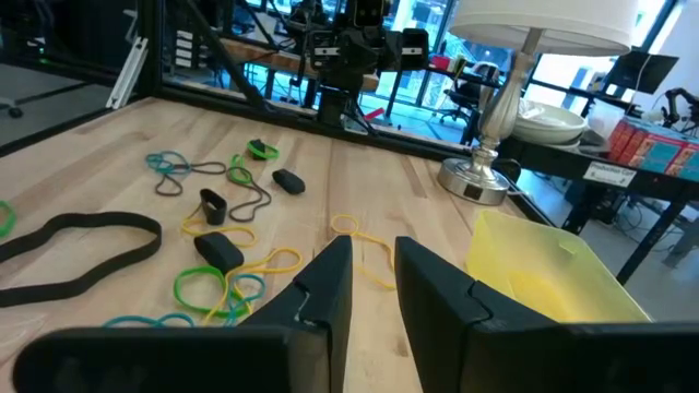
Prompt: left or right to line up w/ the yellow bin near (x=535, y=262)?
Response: right

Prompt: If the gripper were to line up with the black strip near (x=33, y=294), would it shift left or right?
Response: left

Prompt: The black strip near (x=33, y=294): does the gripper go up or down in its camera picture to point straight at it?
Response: down

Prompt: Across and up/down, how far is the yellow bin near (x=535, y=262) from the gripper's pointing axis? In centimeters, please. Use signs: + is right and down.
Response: (22.1, 17.5)

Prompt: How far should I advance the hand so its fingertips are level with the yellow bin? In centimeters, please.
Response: 28.3

